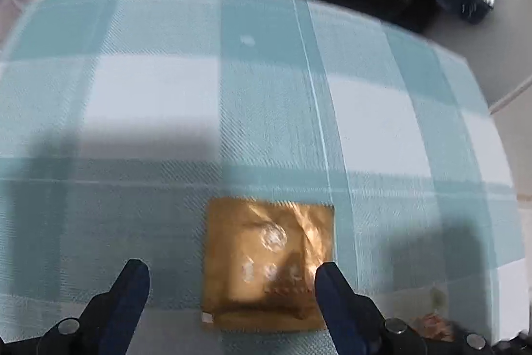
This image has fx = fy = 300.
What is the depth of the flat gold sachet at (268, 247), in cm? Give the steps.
Physical size ≈ 6.1 cm
Edge pixels: (262, 331), (272, 201)
Apparent size = √((272 - 262)² + (331 - 201)²) = 130 px
Depth = focal length · physical size / apparent size = 300 · 6.1 / 130 = 14.1 cm
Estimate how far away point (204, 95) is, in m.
0.157
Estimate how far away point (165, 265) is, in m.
0.127
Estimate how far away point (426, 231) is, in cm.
15.6
